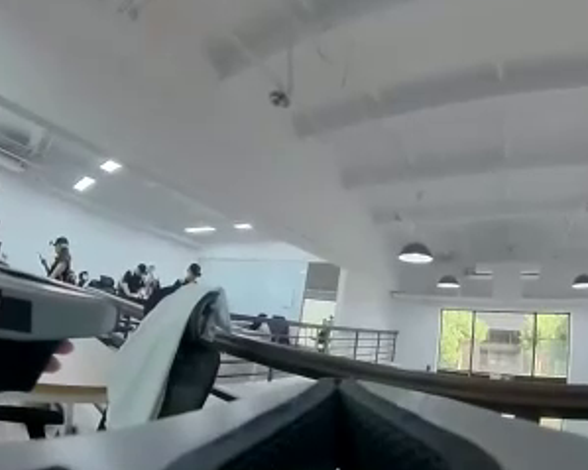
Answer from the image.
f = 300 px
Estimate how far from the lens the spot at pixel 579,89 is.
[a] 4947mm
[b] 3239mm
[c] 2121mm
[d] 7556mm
c
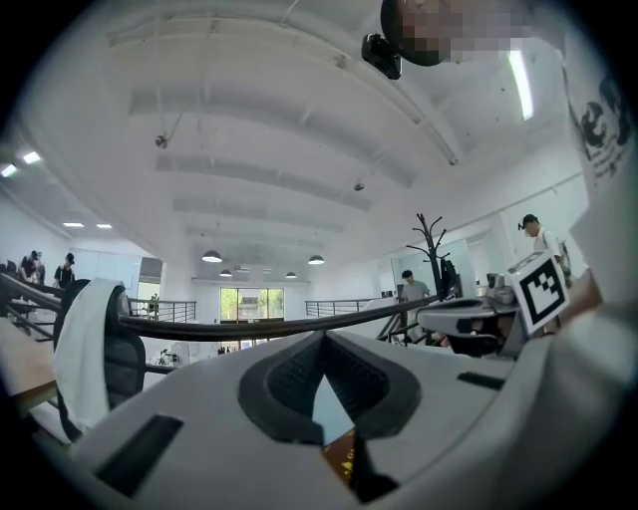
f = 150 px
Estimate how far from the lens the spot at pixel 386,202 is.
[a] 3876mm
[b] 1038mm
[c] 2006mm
a
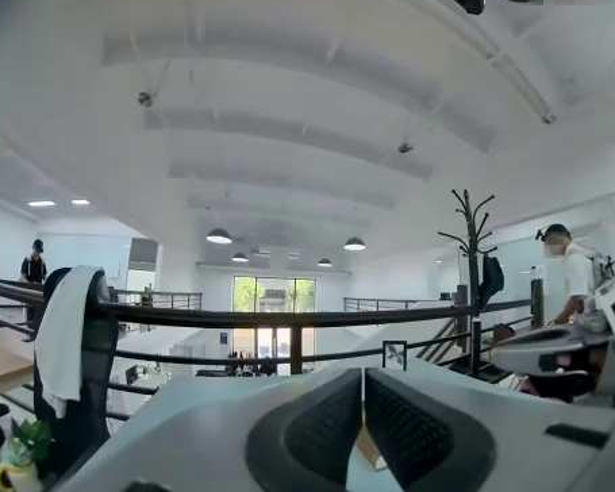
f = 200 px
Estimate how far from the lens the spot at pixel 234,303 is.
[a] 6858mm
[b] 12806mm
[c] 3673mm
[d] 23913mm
a
